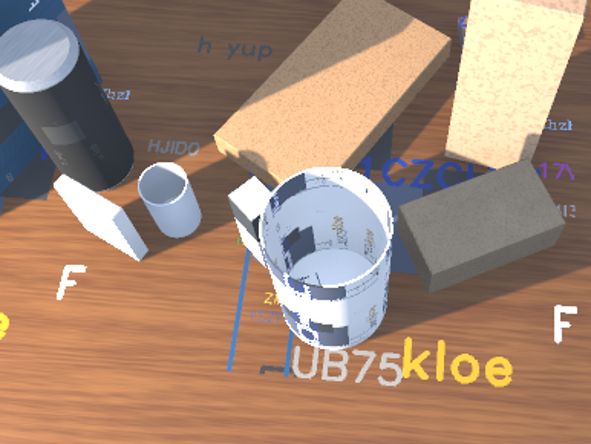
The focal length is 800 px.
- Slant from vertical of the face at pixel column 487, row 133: 0 degrees
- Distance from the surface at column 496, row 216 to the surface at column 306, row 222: 12 cm
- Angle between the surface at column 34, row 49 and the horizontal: 0 degrees
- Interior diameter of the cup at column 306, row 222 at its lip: 7 cm
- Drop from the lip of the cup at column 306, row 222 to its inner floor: 11 cm
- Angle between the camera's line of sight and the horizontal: 64 degrees
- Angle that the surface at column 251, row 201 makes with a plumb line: 90 degrees
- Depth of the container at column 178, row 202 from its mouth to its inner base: 5 cm
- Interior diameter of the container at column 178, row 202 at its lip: 3 cm
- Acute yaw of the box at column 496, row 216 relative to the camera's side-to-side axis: 20 degrees
